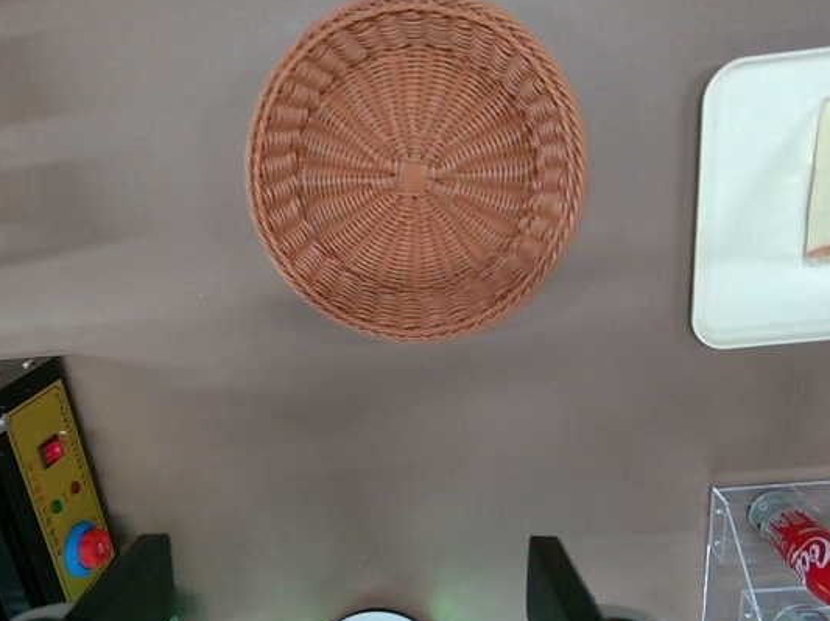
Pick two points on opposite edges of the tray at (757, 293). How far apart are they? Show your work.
True size ~ 26.6 cm
Edges: (792, 53), (792, 341)
Apparent size = 341 - 53 = 288 px
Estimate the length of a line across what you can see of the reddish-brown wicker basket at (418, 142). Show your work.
True size ~ 28.7 cm
Edges: (256, 111), (576, 218)
Apparent size = sqrt((576 - 256)**2 + (218 - 111)**2) = 337 px
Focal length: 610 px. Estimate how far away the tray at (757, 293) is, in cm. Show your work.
Depth = focal length * true size / apparent size = 610 * 26.6 / 288 = 56.3 cm
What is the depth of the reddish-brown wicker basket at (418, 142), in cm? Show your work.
Depth = focal length * true size / apparent size = 610 * 28.7 / 337 = 51.9 cm
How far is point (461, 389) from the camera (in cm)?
64.2
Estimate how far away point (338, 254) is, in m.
0.586
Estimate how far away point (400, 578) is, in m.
0.727
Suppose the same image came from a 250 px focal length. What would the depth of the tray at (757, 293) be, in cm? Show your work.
Depth = focal length * true size / apparent size = 250 * 26.6 / 288 = 23.1 cm
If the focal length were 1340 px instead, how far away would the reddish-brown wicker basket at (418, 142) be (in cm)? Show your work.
Depth = focal length * true size / apparent size = 1340 * 28.7 / 337 = 114.1 cm
